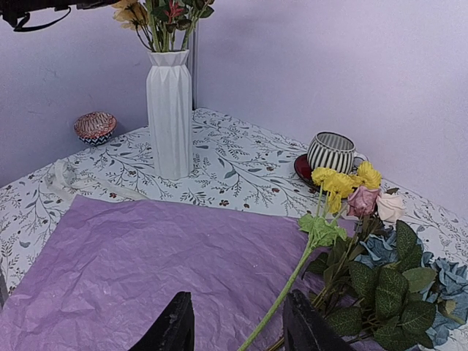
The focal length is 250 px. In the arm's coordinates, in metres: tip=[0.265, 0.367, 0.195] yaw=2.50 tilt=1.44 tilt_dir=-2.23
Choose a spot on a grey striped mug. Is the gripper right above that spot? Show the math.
Grey striped mug: pixel (332, 151)
Spot straight below the gripper: below the image
Gap right in the image ≈ 0.193 m
Gap up in the image ≈ 0.349 m
Image right, in the arm's axes = (cos(yaw), sin(yaw)) = (cos(2.50), sin(2.50)) = (-0.801, 0.598)
Image up, in the arm's axes = (-sin(yaw), cos(yaw)) = (-0.598, -0.801)
Move = gap right × image right + gap up × image up = 0.193 × (-0.801, 0.598) + 0.349 × (-0.598, -0.801) = (-0.363, -0.164) m
New position = tip + move = (0.265, 0.367) + (-0.363, -0.164) = (-0.098, 0.203) m
Distance to move = √((-0.363)² + (-0.164)²) = 0.398 m
Lined up (within 0.02 m)? 0.398 ≥ 0.02, so no
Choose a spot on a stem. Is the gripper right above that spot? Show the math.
Stem: pixel (308, 251)
Spot straight below the gripper: below the image
Gap right in the image ≈ 0.104 m
Gap up in the image ≈ 0.155 m
Image right, in the arm's axes = (cos(yaw), sin(yaw)) = (cos(2.50), sin(2.50)) = (-0.801, 0.598)
Image up, in the arm's axes = (-sin(yaw), cos(yaw)) = (-0.598, -0.801)
Move = gap right × image right + gap up × image up = 0.104 × (-0.801, 0.598) + 0.155 × (-0.598, -0.801) = (-0.176, -0.062) m
New position = tip + move = (0.265, 0.367) + (-0.176, -0.062) = (0.089, 0.305) m
Distance to move = √((-0.176)² + (-0.062)²) = 0.187 m
Lined up (within 0.02 m)? 0.187 ≥ 0.02, so no
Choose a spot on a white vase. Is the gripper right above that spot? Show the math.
White vase: pixel (170, 80)
Spot straight below the gripper: below the image
Gap right in the image ≈ -0.102 m
Gap up in the image ≈ 0.346 m
Image right, in the arm's axes = (cos(yaw), sin(yaw)) = (cos(2.50), sin(2.50)) = (-0.801, 0.598)
Image up, in the arm's axes = (-sin(yaw), cos(yaw)) = (-0.598, -0.801)
Move = gap right × image right + gap up × image up = -0.102 × (-0.801, 0.598) + 0.346 × (-0.598, -0.801) = (-0.125, -0.338) m
New position = tip + move = (0.265, 0.367) + (-0.125, -0.338) = (0.140, 0.029) m
Distance to move = √((-0.125)² + (-0.338)²) = 0.360 m
Lined up (within 0.02 m)? 0.360 ≥ 0.02, so no
